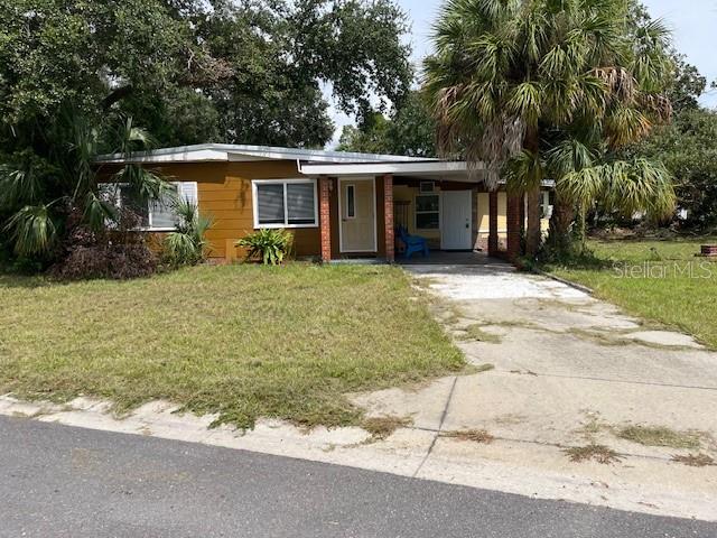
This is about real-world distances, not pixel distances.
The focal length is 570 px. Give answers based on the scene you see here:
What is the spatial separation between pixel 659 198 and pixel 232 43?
12410 mm

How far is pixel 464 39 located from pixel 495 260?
18.9 ft

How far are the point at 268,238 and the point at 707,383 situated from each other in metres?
10.8

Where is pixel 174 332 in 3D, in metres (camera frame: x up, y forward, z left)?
(-0.79, 7.10, 2.31)

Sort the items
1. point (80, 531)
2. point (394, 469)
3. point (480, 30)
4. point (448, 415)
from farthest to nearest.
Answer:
point (480, 30)
point (448, 415)
point (394, 469)
point (80, 531)

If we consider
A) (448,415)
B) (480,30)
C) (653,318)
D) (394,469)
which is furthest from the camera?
(480,30)

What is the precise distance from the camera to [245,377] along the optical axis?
5219 millimetres

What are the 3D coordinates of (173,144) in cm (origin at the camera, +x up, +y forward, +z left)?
(493, 2234, 731)

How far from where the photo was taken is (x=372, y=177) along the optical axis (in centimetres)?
1513

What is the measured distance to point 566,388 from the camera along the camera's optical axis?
4.91 metres

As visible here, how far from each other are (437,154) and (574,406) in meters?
9.41

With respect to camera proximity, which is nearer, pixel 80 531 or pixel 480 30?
pixel 80 531

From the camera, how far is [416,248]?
16.3m

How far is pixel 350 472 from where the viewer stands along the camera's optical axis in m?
3.60

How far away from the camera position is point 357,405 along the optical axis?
462cm

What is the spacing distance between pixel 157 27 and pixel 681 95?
26.6 m

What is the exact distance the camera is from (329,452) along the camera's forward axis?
389 cm

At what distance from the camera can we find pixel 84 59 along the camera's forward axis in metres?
11.1

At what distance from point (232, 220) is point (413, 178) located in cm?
561

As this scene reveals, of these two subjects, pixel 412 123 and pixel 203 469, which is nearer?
pixel 203 469

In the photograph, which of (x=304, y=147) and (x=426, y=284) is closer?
(x=426, y=284)

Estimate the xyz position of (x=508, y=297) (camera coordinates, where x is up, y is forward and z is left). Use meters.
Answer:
(-0.47, 9.30, -2.45)

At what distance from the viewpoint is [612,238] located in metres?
24.8
